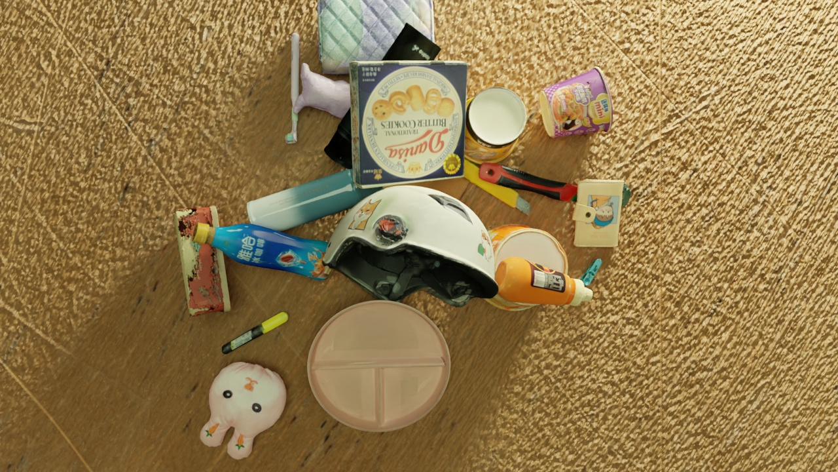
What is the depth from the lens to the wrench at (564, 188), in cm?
103.0
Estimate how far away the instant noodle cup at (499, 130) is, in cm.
98.9
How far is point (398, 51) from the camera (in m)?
0.941
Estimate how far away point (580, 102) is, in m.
0.959
